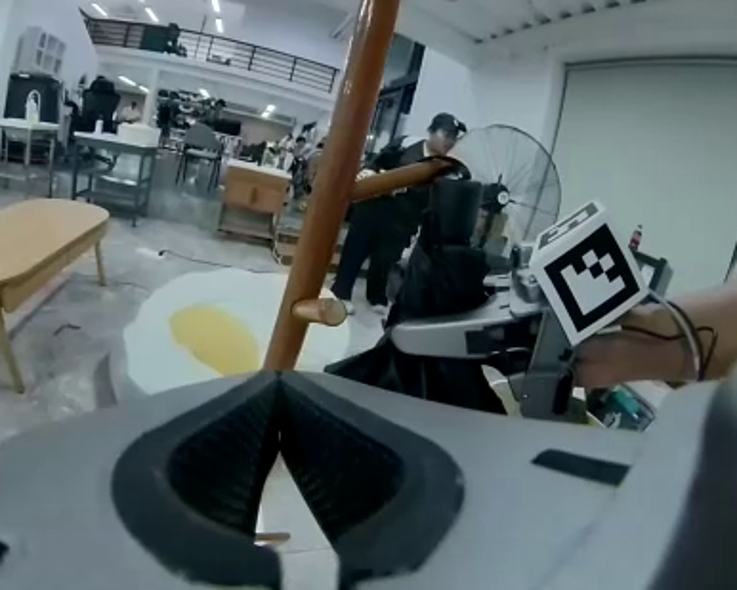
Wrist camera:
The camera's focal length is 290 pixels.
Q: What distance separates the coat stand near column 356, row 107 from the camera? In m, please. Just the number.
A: 0.19
